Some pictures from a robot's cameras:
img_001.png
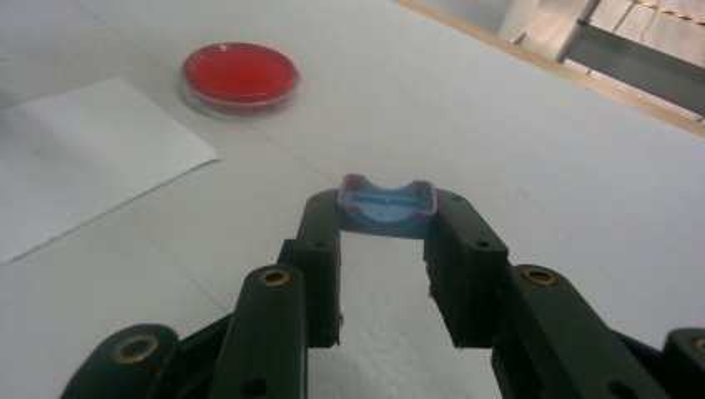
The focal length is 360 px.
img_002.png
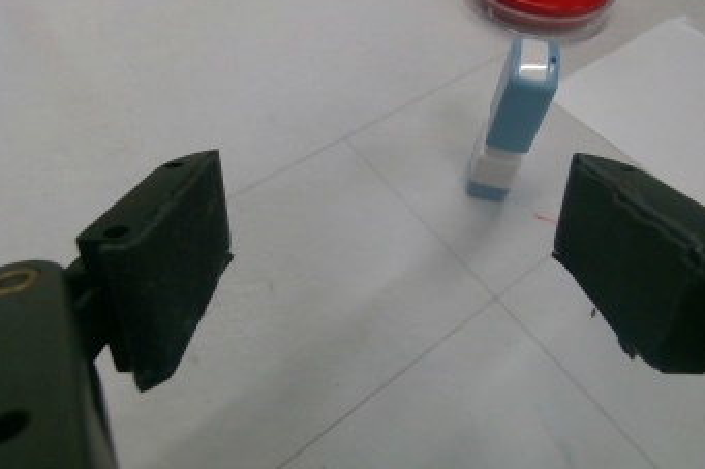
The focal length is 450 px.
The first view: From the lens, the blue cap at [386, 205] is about 3.3 inches away.
